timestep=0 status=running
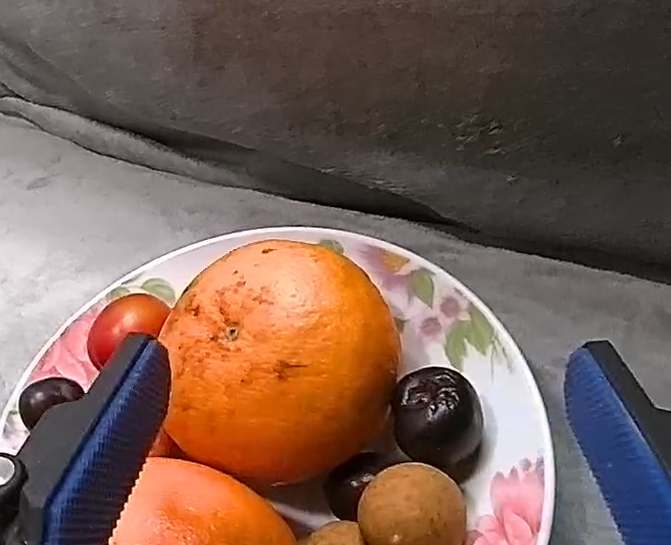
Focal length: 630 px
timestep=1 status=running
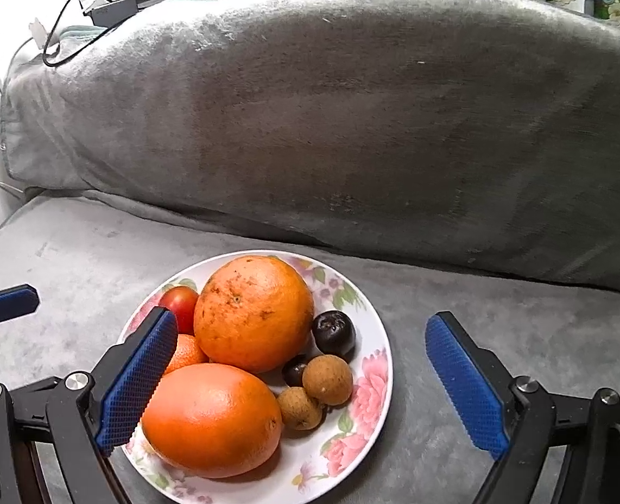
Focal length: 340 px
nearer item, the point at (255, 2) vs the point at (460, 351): The point at (460, 351).
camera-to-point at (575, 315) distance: 8 inches.
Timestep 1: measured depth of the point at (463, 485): 6 inches.
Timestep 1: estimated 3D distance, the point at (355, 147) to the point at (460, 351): 6 inches.
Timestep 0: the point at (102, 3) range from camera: 9 inches.
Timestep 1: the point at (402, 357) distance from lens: 8 inches.
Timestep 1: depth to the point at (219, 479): 6 inches.
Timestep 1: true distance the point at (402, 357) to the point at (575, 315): 6 inches.
